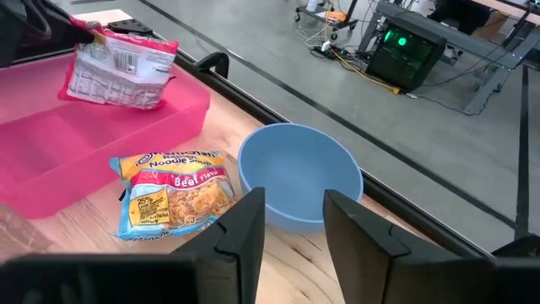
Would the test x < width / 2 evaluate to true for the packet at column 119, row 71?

yes

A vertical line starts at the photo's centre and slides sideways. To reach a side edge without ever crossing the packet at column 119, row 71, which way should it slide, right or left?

right

